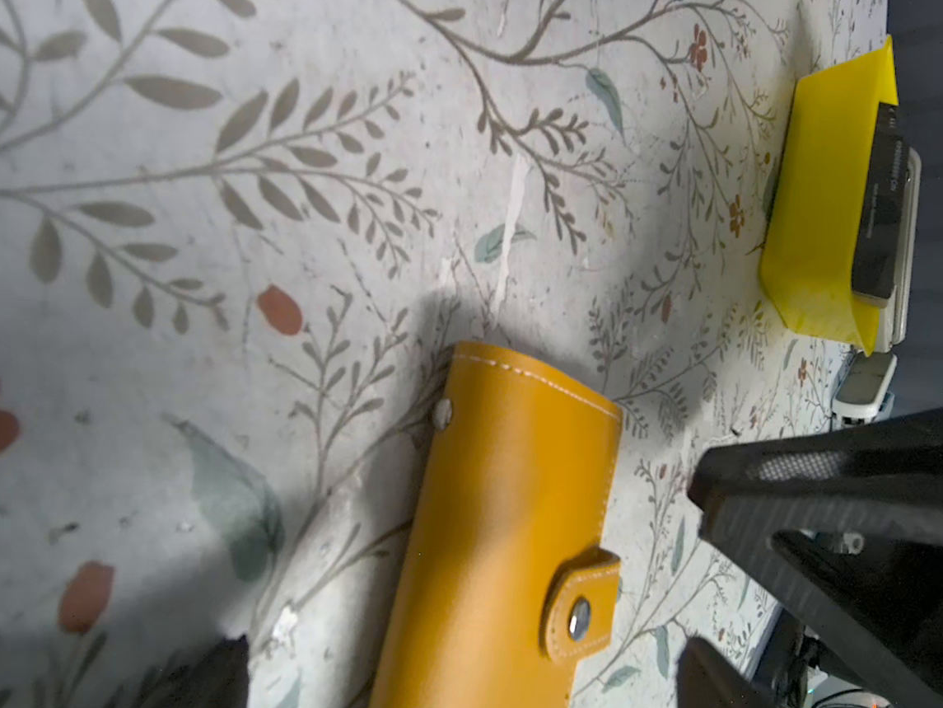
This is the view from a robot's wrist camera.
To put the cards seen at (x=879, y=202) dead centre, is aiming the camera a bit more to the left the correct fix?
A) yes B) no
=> B) no
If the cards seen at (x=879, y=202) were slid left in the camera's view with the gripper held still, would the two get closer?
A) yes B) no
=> A) yes
